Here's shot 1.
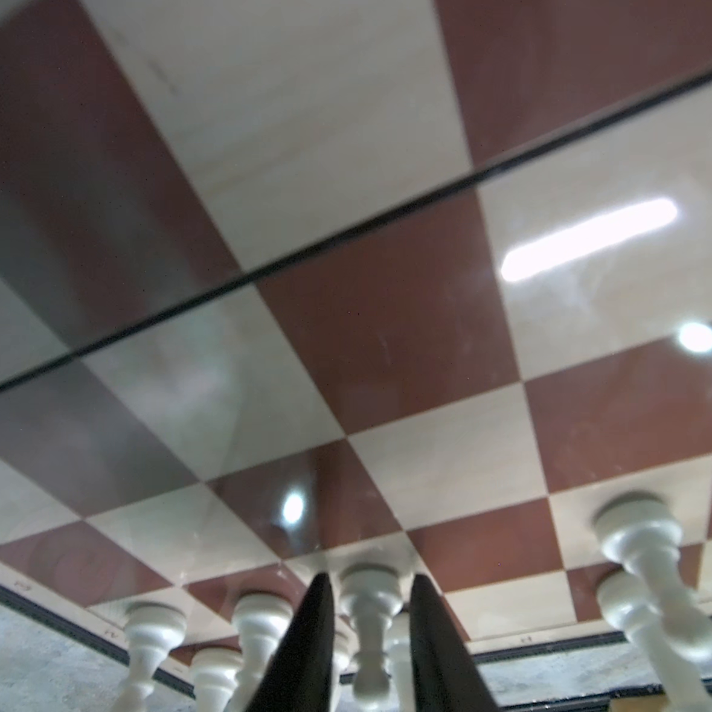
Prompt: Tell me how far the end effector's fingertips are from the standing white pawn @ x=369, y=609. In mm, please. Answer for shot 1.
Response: 6 mm

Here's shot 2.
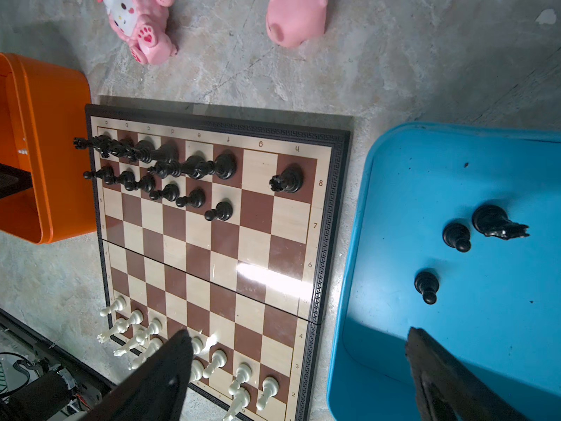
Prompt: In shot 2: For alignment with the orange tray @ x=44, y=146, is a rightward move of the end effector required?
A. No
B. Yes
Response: A

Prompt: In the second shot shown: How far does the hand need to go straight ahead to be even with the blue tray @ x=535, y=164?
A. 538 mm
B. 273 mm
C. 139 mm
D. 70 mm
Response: D

